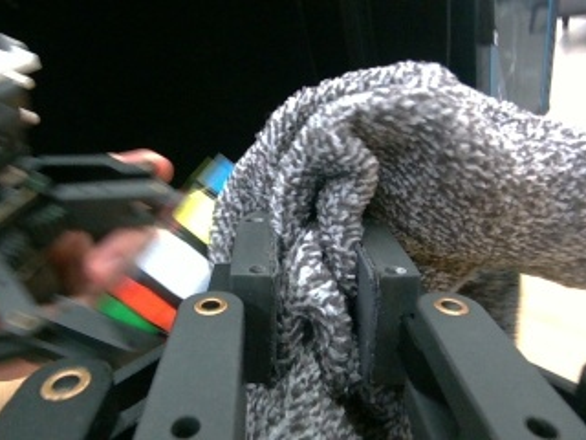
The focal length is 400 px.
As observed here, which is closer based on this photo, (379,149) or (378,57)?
(379,149)

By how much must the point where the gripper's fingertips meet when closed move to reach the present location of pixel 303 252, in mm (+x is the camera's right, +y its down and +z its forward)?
(-2, 1, -21)

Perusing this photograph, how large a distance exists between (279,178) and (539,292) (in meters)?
0.25

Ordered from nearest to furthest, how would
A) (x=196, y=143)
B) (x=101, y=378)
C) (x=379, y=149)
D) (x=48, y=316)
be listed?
(x=101, y=378)
(x=379, y=149)
(x=48, y=316)
(x=196, y=143)

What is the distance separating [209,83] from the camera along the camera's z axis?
3.717 feet

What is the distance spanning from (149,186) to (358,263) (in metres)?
0.12

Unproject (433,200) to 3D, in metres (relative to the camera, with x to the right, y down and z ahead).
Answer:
(0.032, -0.004, 0.092)

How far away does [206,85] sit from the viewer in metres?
1.13

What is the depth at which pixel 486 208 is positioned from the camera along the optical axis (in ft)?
0.30

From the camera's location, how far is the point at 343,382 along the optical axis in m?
0.09

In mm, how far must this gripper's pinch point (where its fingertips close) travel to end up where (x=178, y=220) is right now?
86

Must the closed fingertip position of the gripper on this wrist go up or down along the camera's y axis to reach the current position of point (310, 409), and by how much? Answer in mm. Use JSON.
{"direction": "down", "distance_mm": 34}

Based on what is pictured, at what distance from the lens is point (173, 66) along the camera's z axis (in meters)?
1.04

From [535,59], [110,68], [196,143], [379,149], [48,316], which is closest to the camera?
[379,149]

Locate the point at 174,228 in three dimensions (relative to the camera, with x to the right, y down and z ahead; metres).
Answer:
(-0.054, 0.004, 0.179)

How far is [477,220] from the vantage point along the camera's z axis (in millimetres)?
93

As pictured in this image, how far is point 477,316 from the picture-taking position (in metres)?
0.07

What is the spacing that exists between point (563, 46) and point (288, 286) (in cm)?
335.3

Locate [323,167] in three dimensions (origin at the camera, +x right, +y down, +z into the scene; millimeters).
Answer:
(6, -11, 88)

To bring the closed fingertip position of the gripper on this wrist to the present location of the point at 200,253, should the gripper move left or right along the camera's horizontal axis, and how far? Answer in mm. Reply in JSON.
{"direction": "left", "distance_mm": 45}

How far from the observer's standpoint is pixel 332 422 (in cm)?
8.5

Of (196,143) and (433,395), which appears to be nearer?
(433,395)

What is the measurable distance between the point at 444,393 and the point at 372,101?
0.06 m

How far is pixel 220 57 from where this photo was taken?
1.13 metres

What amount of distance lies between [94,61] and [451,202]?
1.00m

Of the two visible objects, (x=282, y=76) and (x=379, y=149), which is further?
(x=282, y=76)

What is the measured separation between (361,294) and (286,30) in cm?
132.6
